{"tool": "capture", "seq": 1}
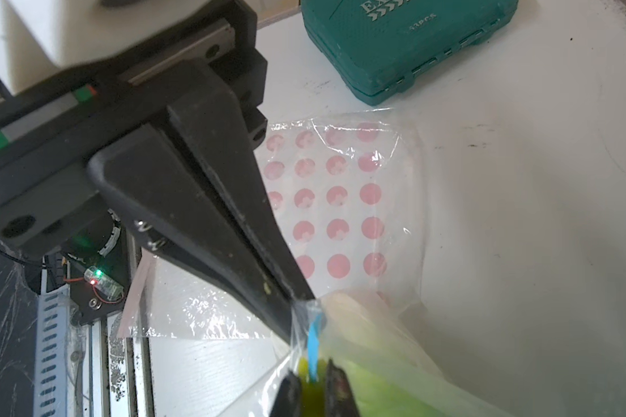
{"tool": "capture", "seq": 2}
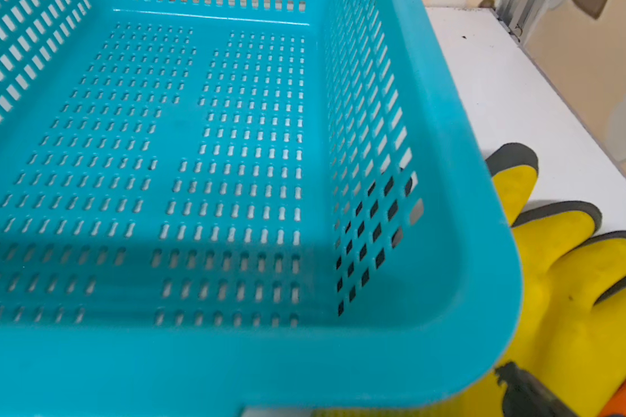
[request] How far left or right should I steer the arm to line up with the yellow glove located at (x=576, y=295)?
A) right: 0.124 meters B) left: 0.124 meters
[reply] A
